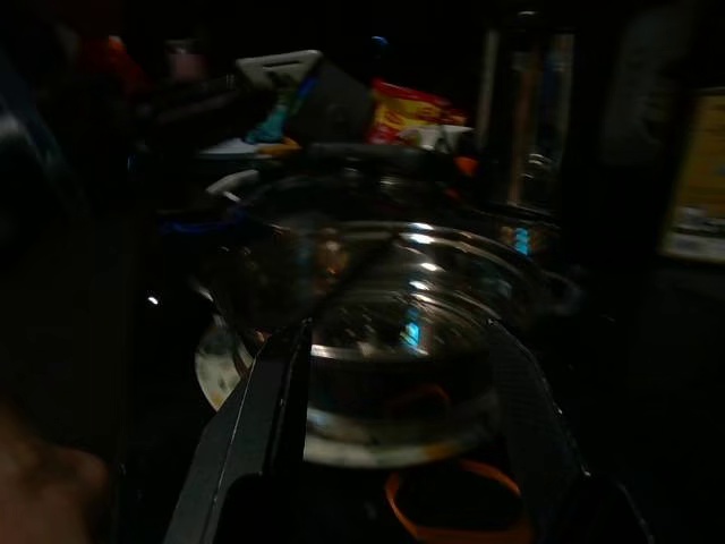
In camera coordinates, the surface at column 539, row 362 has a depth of 88 millimetres.
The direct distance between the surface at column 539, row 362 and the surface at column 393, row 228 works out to 234 millimetres.
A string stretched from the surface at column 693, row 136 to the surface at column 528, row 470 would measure 419 millimetres.
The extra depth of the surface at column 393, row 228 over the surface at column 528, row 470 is 236 millimetres.
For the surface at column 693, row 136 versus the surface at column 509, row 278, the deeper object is the surface at column 693, row 136.
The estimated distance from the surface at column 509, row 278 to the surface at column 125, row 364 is 227 millimetres.
